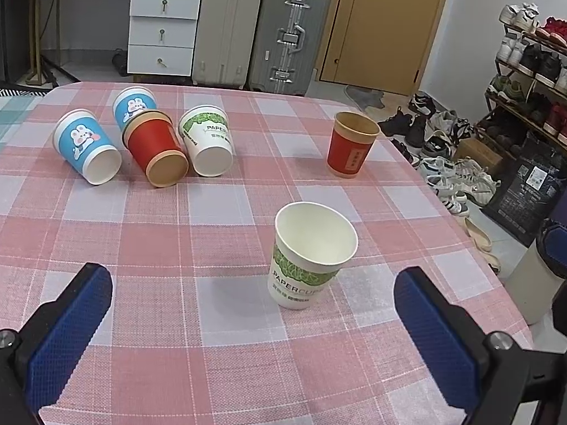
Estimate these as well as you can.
From the image, the width of the red cup at (351,148) is estimated at 64 mm.
The blue rabbit cup at (87,148) and the red cup at (351,148) are 361 mm apart.
distance from the counter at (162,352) to the red-and-tan cup at (156,153) is roughly 235 mm
